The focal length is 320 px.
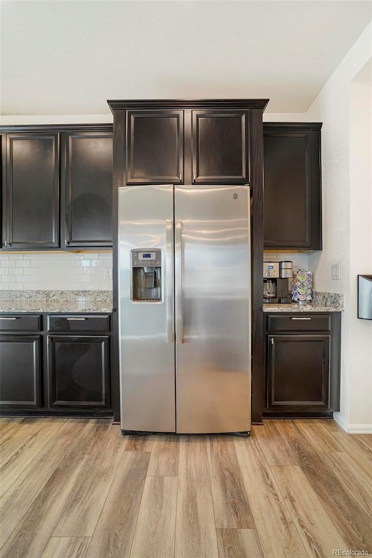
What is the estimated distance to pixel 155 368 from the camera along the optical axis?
237 centimetres

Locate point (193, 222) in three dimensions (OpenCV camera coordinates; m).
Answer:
(0.05, -0.41, 2.33)

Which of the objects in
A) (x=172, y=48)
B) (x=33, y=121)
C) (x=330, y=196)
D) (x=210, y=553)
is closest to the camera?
(x=210, y=553)

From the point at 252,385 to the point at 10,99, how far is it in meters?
3.35

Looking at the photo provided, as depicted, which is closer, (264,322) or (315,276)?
(264,322)

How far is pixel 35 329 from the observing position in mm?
2656

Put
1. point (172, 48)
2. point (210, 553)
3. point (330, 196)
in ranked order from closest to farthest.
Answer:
point (210, 553) < point (172, 48) < point (330, 196)

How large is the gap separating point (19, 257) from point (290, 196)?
2721 mm

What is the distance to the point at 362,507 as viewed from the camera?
1644 millimetres

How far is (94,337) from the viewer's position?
2.62m

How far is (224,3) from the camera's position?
1.92 meters

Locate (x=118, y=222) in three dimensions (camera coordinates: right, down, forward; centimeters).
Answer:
(-50, -42, 238)

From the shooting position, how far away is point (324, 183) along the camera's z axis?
284cm

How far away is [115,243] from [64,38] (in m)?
1.44

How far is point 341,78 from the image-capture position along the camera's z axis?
2500 mm

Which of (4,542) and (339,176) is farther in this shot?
(339,176)

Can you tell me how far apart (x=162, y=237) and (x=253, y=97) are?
1.76 meters

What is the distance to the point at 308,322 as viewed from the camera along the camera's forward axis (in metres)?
2.60

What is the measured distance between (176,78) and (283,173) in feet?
3.97

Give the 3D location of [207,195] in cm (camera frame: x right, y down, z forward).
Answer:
(15, -61, 233)

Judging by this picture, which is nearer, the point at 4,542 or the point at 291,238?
the point at 4,542

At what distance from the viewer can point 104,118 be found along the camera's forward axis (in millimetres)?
3281

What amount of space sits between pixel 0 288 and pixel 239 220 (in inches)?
99.8
